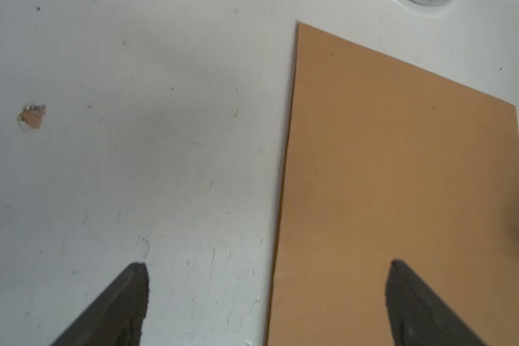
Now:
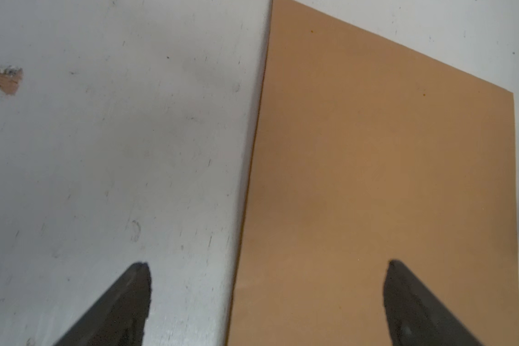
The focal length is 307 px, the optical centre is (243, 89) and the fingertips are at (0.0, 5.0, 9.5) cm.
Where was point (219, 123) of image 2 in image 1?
[221, 146]
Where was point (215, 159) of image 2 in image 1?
[218, 179]
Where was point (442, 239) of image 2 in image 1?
[451, 242]
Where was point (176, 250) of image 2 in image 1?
[182, 266]
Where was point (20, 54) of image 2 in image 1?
[43, 92]
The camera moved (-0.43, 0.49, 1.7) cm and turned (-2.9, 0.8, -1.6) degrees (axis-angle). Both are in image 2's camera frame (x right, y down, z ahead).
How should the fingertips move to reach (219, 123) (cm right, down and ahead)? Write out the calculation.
Same point in image 1: (221, 146)
Lens distortion: small
With the camera's turn undone = (221, 146) rotated by (2.9, -0.8, 1.6) degrees = (216, 129)
Disparity in y = 129 - 123 = 6 px, too small to triangulate
Estimated depth ≈ 16.3 cm
Right of the camera = (x - centre x) × depth / focal length = (219 - 243) × 16.3 / 307 = -1.3 cm
Down from the camera = (y - centre y) × depth / focal length = (123 - 89) × 16.3 / 307 = 1.8 cm
From the fingertips = (right, down, depth) - fingertips = (-1.3, 1.8, 16.3) - (0.0, 5.0, 9.5) = (-1.3, -3.2, 6.8) cm
Would closing now pinch that exact spot? no
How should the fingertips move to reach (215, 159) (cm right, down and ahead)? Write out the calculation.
Same point in image 1: (218, 179)
Lens distortion: small
With the camera's turn undone = (218, 179) rotated by (2.9, -0.8, 1.6) degrees = (212, 162)
Disparity in x = 212 - 215 = -3 px, too small to triangulate
Estimated depth ≈ 15.9 cm
Right of the camera ≈ -1.5 cm
Down from the camera ≈ 3.4 cm
From the fingertips = (right, down, depth) - fingertips = (-1.5, 3.4, 15.9) - (0.0, 5.0, 9.5) = (-1.5, -1.6, 6.4) cm
Would closing now pinch that exact spot? no
